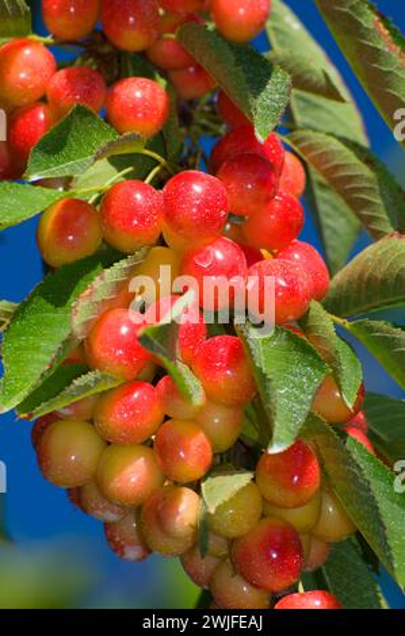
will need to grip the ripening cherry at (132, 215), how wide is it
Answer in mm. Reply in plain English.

20 mm wide.

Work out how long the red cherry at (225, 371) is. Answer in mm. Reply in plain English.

Around 24 mm, longest side.

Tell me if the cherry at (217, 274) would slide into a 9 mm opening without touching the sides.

no

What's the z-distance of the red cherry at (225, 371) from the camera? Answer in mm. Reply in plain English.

Depth: 566 mm.

